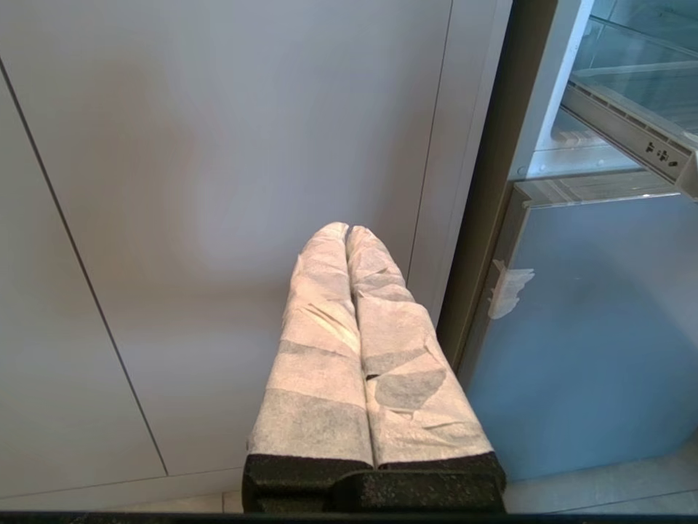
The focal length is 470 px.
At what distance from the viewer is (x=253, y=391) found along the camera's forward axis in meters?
0.87

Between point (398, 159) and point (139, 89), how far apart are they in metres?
0.32

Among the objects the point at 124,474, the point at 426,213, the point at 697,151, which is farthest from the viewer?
the point at 124,474

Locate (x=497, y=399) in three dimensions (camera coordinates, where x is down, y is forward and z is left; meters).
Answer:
(0.245, 0.870, -0.262)

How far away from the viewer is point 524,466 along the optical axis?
1081mm

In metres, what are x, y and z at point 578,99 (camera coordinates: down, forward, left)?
(-0.198, 0.609, -0.278)

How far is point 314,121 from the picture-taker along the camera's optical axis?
560 mm

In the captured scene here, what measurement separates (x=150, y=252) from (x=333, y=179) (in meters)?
0.27

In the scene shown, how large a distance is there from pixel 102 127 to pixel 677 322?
35.56 inches

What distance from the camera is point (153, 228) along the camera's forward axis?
0.60 m

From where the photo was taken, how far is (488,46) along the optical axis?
557mm

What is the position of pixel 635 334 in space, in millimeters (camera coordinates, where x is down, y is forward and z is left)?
(119, 821, -467)

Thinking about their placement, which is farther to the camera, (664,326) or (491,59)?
(664,326)

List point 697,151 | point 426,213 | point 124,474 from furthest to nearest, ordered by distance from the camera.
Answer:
point 124,474, point 426,213, point 697,151

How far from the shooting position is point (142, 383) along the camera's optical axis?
2.588 feet

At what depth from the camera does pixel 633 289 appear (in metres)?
0.74

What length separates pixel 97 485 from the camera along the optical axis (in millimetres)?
970

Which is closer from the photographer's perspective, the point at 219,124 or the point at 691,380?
the point at 219,124

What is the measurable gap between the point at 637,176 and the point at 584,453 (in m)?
0.71

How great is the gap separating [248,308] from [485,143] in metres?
0.42

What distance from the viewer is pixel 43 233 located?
0.57 meters

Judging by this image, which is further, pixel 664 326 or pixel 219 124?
pixel 664 326

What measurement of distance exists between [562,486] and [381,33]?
1131mm
